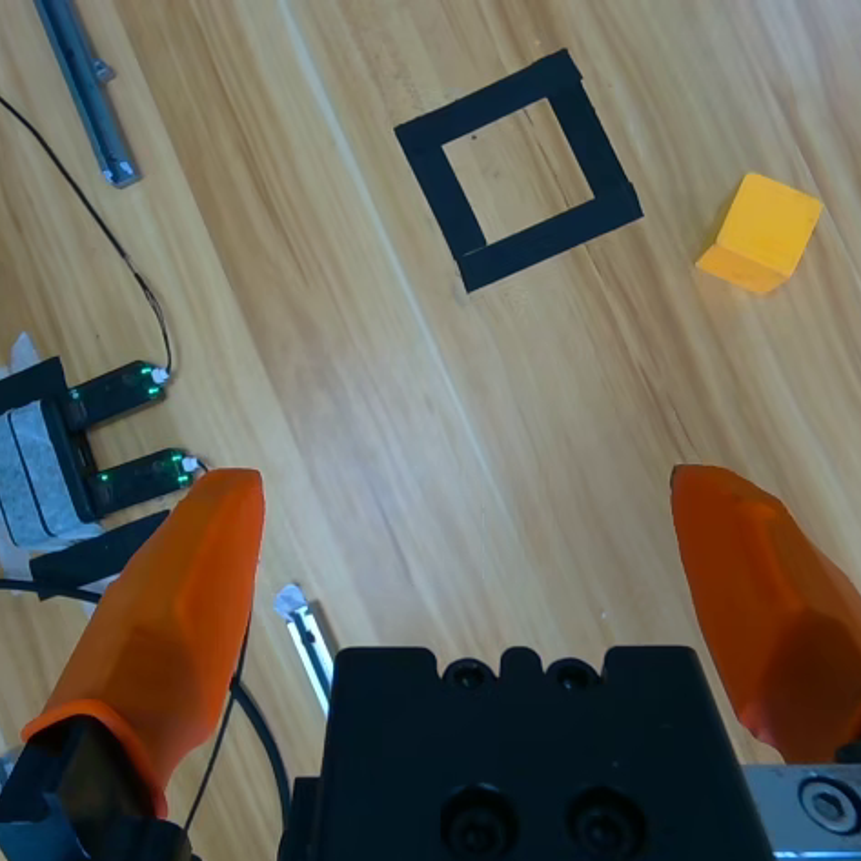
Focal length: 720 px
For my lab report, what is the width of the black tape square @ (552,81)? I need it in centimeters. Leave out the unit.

10.1

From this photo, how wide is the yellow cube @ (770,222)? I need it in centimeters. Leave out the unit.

3.9

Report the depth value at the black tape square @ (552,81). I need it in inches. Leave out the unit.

15.1

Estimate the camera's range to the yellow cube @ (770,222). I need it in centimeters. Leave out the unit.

33.3

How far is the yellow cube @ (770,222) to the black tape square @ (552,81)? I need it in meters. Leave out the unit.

0.143

